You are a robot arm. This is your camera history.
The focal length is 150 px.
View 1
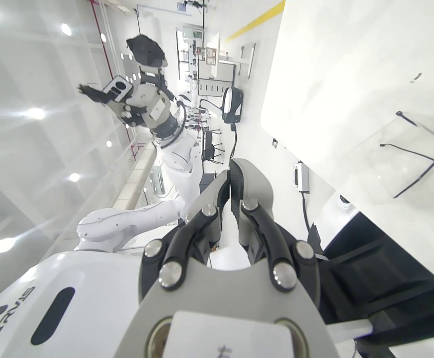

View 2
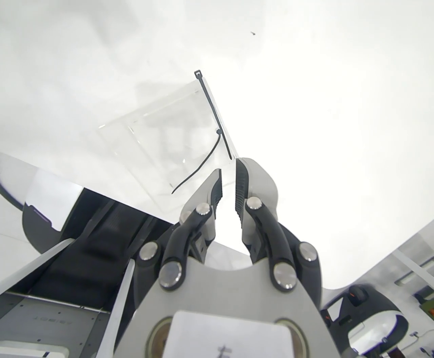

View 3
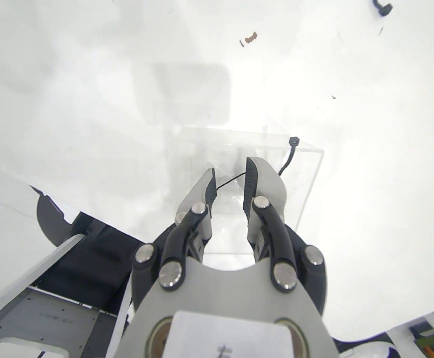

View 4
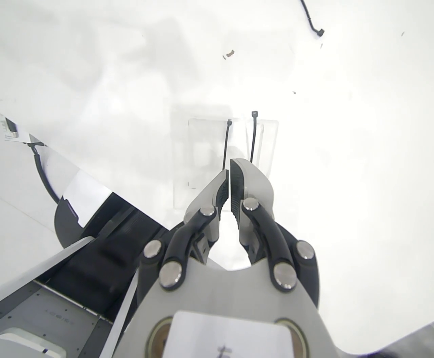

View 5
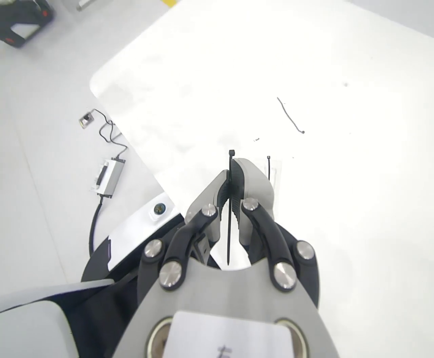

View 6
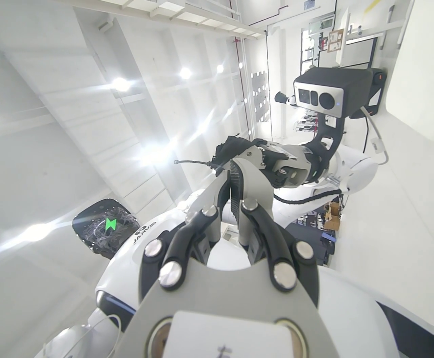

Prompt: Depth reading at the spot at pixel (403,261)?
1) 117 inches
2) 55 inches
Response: 2

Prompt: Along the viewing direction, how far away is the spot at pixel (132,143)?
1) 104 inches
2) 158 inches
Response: 2

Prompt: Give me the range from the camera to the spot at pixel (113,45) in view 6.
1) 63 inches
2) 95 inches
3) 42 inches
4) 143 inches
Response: 4

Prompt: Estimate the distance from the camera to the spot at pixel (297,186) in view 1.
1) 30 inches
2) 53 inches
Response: 2

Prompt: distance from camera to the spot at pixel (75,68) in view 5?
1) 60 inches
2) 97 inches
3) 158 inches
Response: 1

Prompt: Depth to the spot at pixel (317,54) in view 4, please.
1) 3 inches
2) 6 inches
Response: 2

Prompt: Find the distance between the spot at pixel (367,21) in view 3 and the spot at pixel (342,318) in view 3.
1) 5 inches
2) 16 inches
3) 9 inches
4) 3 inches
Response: 2

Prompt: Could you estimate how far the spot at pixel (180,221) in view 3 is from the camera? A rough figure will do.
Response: 3 inches.

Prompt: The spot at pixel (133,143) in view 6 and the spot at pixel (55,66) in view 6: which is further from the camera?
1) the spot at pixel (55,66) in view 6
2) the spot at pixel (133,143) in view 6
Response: 2

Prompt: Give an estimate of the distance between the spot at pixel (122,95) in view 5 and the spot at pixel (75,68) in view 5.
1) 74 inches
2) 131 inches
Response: 1

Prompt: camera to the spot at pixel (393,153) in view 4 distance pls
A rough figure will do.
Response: 7 inches.

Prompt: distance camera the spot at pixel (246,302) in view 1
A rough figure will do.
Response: 2 inches.

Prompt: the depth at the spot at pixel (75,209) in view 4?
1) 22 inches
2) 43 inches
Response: 1

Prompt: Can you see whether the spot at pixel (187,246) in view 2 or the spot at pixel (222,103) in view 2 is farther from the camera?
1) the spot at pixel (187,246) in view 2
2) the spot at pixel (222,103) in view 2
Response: 2

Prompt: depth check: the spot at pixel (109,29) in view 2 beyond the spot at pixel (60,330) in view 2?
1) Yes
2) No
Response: 2

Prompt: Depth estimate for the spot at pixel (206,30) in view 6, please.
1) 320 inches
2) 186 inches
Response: 2

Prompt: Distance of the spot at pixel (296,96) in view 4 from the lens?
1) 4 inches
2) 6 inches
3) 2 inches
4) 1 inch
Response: 2

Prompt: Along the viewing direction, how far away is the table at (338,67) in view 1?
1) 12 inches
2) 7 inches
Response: 1

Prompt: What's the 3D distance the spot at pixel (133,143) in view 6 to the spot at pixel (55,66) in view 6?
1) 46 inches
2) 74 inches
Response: 2

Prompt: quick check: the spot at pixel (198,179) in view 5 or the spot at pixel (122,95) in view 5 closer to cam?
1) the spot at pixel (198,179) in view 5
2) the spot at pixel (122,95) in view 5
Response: 1

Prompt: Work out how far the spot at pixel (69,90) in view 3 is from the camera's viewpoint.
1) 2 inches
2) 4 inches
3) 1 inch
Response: 2

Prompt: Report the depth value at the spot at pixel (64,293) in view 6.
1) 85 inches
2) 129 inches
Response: 2

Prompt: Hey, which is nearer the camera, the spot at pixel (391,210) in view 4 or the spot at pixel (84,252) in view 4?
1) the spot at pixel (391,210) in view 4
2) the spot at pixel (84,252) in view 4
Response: 1

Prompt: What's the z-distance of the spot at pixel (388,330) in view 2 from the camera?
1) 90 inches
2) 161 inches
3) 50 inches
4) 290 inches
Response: 3

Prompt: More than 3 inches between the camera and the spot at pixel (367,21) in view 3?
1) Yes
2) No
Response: 1

